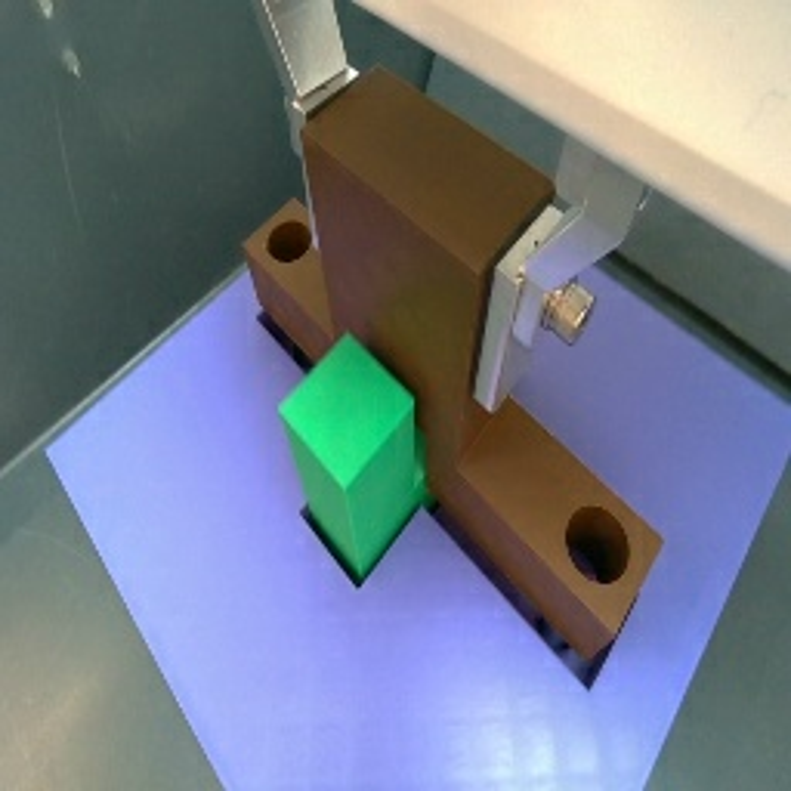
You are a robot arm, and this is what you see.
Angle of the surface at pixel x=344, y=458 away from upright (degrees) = 88
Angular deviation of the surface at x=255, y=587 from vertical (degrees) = 89
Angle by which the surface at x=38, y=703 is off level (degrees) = 0
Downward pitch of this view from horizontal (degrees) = 56
